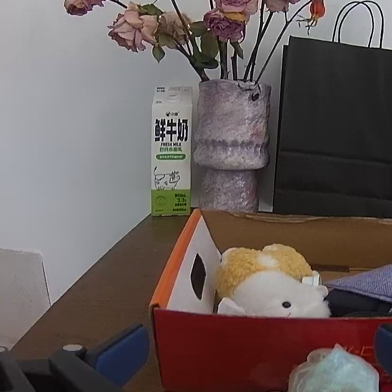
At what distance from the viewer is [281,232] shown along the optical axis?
41.4 centimetres

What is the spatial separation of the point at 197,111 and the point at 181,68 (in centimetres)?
13.9

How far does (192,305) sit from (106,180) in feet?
1.81

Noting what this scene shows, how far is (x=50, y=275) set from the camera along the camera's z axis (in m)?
0.87

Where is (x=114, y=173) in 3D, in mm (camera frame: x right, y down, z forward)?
(-179, -50, 763)

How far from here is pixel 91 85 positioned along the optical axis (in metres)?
0.73

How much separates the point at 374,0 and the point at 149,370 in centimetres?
72.3

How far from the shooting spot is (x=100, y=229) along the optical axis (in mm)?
801

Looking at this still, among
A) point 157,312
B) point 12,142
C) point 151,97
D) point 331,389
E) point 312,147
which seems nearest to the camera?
point 331,389

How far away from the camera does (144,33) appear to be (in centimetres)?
47.7

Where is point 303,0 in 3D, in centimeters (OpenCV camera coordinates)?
(19.0, -39.0, 59.7)

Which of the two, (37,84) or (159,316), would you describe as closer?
(159,316)

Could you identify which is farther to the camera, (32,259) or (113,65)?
(32,259)

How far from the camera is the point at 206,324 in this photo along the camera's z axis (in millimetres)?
199

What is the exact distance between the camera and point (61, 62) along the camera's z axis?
29.05 inches

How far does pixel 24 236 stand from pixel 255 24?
0.74 metres

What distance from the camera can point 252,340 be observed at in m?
0.20

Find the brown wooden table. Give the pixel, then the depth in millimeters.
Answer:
(100, 282), 395 millimeters
